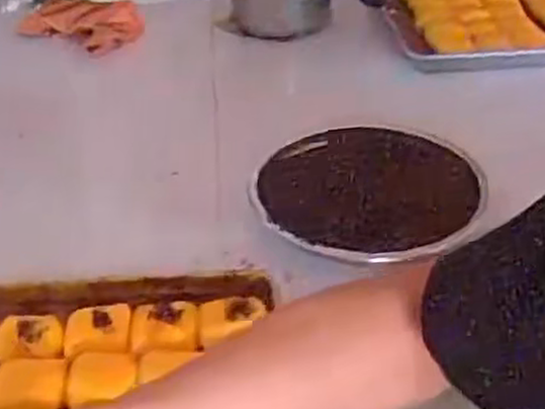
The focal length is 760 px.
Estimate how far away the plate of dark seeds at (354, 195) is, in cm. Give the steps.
Opposite edges: (253, 195), (484, 195)
Physical span: about 21.5 cm
Apparent span = 484 - 253 = 231 px
Distance from the camera = focal length * physical span / apparent span = 760 * 21.5 / 231 = 70.7 cm
